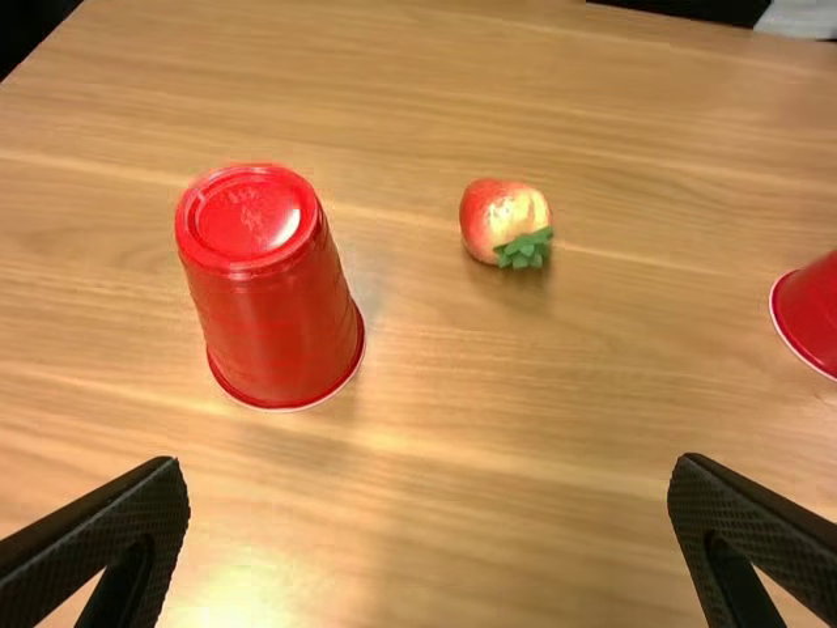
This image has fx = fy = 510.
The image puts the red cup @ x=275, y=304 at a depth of 23 cm.
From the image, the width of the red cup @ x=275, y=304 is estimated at 7 cm.
